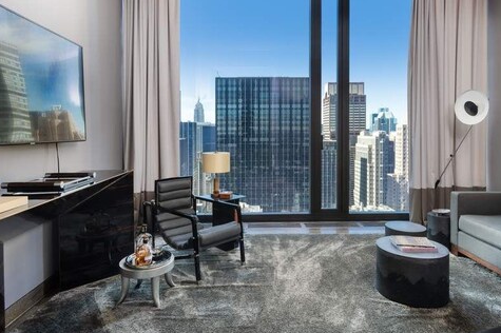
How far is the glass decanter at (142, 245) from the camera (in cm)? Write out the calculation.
Edges: (144, 224), (142, 266)
Physical span ≈ 29.7 cm
Span in pixels = √((144 - 142)² + (266 - 224)²) = 42 px
Focal length ≈ 320 px
Depth = focal length · physical span / span in pixels = 320 · 29.7 / 42 = 226.3 cm
